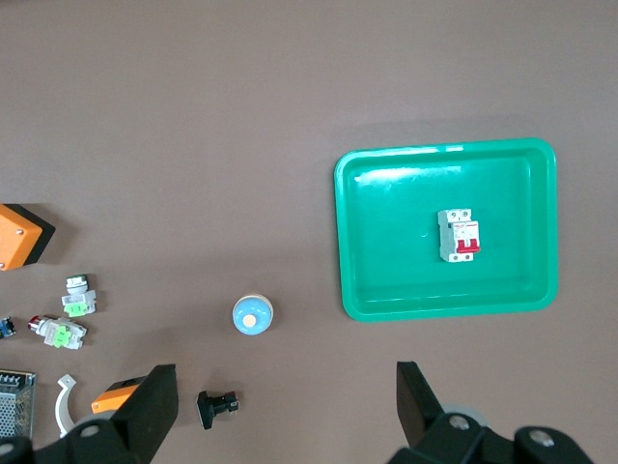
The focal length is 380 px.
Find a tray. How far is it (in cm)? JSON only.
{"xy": [386, 291], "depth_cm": 60.4}
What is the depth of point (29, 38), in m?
0.573
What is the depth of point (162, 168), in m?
0.590
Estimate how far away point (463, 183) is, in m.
0.586
